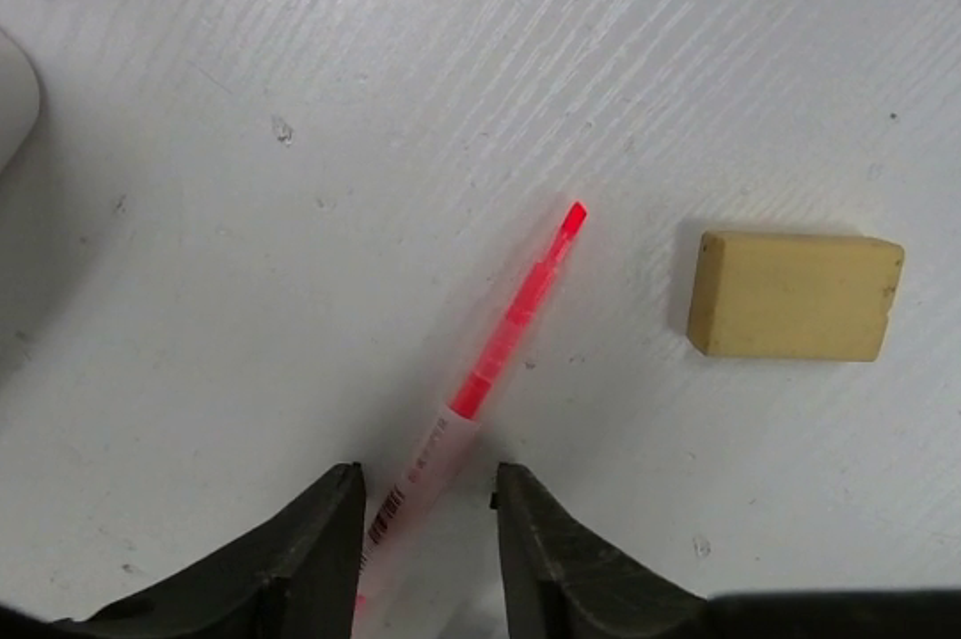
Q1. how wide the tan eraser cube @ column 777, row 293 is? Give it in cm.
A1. 2.2 cm.

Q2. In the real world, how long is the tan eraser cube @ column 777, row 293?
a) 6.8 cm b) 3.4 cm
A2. b) 3.4 cm

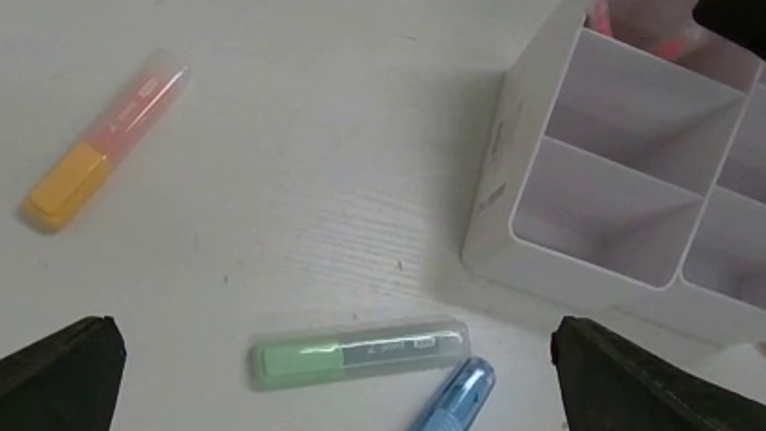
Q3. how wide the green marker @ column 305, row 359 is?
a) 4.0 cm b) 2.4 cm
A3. b) 2.4 cm

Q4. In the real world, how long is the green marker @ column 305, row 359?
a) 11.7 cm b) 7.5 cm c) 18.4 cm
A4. a) 11.7 cm

